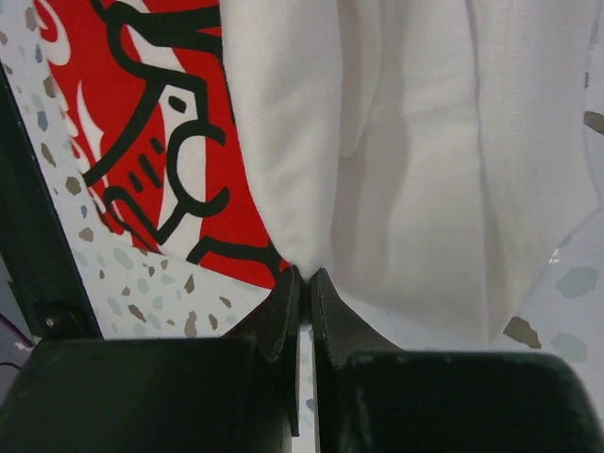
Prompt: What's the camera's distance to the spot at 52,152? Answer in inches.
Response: Roughly 11 inches.

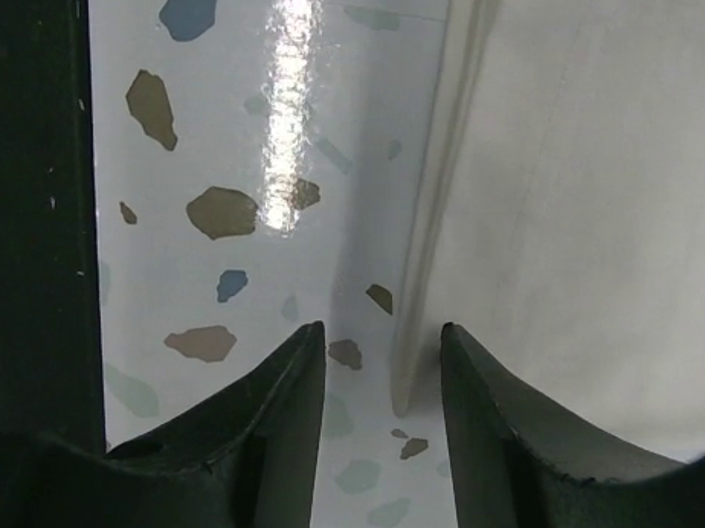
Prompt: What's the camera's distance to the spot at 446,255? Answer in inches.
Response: Roughly 6 inches.

